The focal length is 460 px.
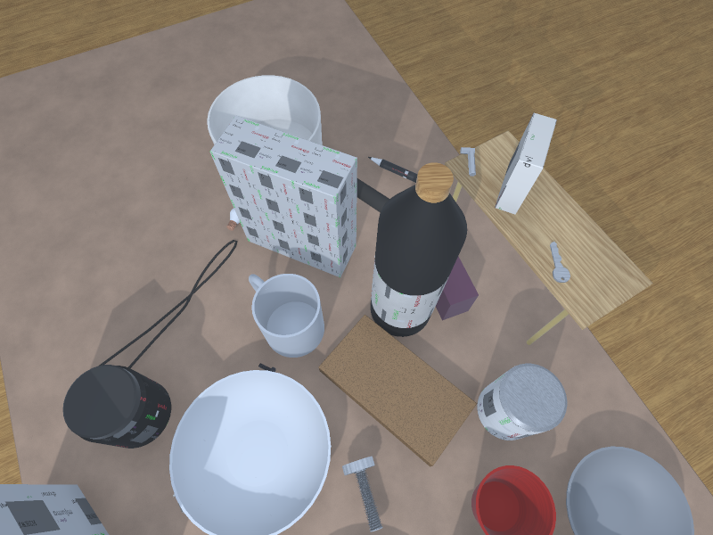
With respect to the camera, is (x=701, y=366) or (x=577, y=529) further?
(x=701, y=366)

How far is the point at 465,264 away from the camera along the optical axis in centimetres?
69.6

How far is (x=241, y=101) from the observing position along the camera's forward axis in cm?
75.4

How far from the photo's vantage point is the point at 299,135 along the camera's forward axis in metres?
0.80

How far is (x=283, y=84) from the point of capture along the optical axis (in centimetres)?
73.8

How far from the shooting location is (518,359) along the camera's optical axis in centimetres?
63.4

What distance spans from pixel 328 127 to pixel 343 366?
42.7 cm

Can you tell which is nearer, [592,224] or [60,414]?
[592,224]

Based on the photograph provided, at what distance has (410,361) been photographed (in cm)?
60.5

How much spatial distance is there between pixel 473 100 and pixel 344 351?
145.1 centimetres

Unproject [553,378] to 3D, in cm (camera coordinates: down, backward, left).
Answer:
(12.4, -51.4, -22.0)

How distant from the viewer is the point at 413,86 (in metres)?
1.79

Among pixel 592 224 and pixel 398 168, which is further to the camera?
pixel 398 168

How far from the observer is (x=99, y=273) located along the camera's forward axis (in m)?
0.69

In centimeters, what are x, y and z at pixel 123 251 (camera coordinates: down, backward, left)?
(-2.5, -70.2, 35.5)

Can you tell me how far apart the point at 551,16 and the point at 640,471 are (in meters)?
2.00

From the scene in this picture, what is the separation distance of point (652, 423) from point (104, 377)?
2.220ft
